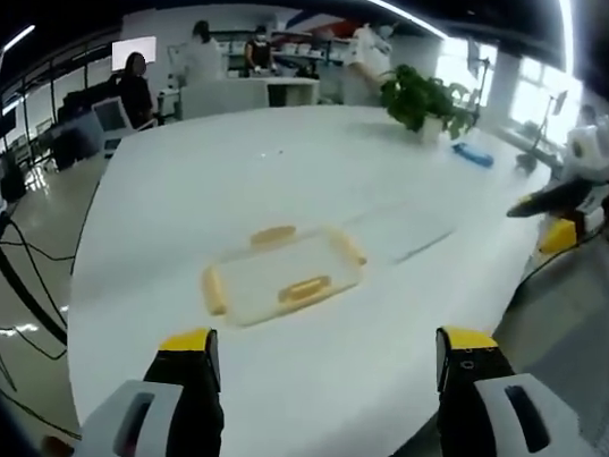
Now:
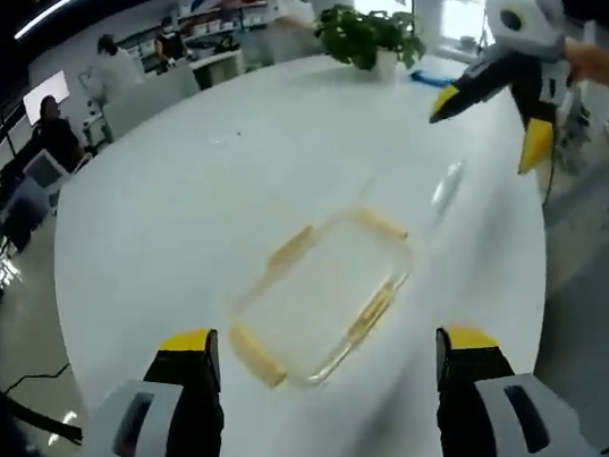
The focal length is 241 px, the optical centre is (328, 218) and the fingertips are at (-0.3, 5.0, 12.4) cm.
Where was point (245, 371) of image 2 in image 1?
[202, 298]
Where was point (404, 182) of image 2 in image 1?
[390, 225]
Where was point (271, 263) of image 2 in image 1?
[253, 241]
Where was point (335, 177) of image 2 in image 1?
[335, 205]
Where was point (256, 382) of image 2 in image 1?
[204, 308]
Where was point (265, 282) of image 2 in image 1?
[245, 254]
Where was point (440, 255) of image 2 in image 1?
[387, 284]
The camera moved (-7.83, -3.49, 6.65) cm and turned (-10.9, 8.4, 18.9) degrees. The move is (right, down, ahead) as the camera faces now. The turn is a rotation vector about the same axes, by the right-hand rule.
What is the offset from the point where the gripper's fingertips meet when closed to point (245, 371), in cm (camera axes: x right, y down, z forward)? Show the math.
In image 1: (202, 298)
Lens distortion: too large to triangulate
Estimated depth ~ 16.9 cm
Right of the camera ~ -7.2 cm
Down from the camera ~ 13.2 cm
From the fingertips = (right, down, depth) - fingertips = (-7.2, 13.2, 16.9) - (-0.3, 5.0, 12.4) = (-6.9, 8.2, 4.5) cm
Between the fingers? no
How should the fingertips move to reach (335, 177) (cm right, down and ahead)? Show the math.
In image 1: (335, 205)
Lens distortion: small
Corrected for the turn = (335, 205) rotated by (10.9, -8.4, -18.9) degrees = (287, 163)
Parallax in x = 287 - 335 = -48 px
Pixels from centre = 287 - 328 = -41 px
Depth = (focal length * move right - pixels from centre * move ahead) / parallax = (241 * (-7.83) - (-41) * 6.65) / (-48) = (-1887.03 - (-272.65)) / (-48) = -1614.38 / (-48) = 33.6 cm
Right of the camera = (x - centre x) * depth / focal length = (335 - 328) * 33.6 / 241 = 1.0 cm
Down from the camera = (y - centre y) * depth / focal length = (177 - 218) * 33.6 / 241 = -5.7 cm
From the fingertips = (right, down, depth) - fingertips = (1.0, -5.7, 33.6) - (-0.3, 5.0, 12.4) = (1.3, -10.7, 21.2) cm
Between the fingers? no
